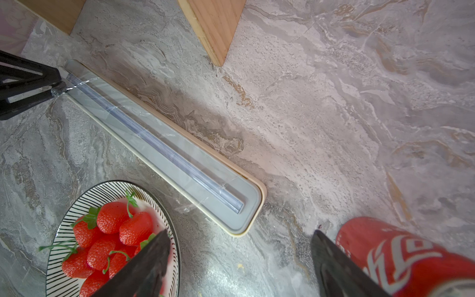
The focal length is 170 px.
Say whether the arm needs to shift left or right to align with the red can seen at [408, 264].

right

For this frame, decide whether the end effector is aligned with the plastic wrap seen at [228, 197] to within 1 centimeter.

no

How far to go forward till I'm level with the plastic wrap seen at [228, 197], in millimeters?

63 millimeters

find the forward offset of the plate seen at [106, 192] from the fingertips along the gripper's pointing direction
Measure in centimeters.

12.1 centimeters

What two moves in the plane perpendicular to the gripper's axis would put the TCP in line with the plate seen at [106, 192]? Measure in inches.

left 7.5 inches, down 2.9 inches

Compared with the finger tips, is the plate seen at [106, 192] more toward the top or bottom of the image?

top

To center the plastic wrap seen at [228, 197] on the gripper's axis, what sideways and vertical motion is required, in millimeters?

left 10 millimeters, down 28 millimeters

